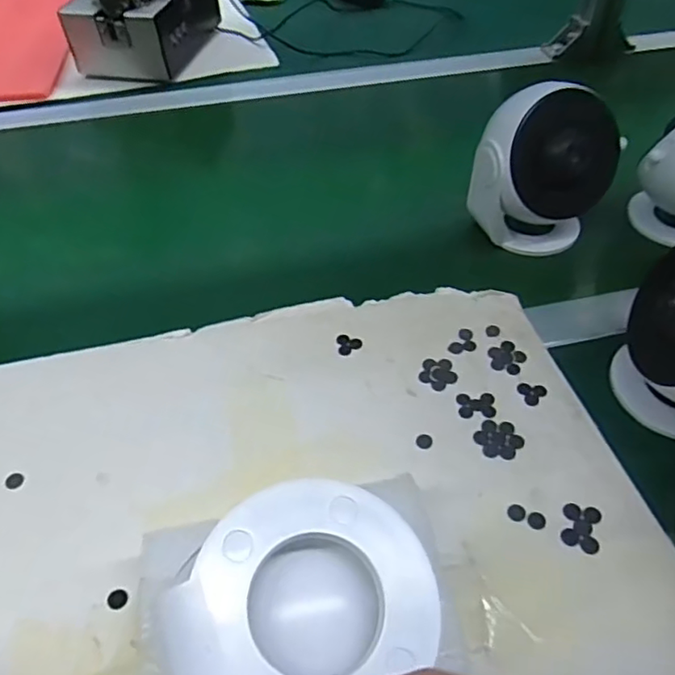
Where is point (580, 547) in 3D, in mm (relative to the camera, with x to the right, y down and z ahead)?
(136, 118, 336)

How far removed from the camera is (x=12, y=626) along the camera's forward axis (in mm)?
314

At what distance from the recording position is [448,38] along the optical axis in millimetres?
809

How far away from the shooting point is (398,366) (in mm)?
427

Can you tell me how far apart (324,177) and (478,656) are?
4.475ft

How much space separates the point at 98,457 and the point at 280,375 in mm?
129

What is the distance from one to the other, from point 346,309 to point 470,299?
0.096 m

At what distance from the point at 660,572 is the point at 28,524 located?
1.175 ft

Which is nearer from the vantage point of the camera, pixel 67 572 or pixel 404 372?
pixel 67 572

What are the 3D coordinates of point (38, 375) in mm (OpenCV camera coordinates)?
(-208, 27, 418)

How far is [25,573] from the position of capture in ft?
1.094

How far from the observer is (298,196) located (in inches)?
61.07

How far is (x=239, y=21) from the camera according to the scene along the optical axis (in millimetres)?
843

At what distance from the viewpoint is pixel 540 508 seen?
0.353 metres

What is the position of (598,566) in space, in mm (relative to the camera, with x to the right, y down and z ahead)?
(143, 126, 330)

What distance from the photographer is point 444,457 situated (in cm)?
37.8

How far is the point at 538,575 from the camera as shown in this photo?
328mm

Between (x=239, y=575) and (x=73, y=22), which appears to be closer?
(x=239, y=575)

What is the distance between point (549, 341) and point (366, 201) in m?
1.145

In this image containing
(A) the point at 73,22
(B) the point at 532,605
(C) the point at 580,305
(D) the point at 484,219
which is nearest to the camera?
(B) the point at 532,605

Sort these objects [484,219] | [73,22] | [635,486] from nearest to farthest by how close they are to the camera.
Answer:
1. [635,486]
2. [484,219]
3. [73,22]

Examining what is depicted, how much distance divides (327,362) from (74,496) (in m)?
0.183
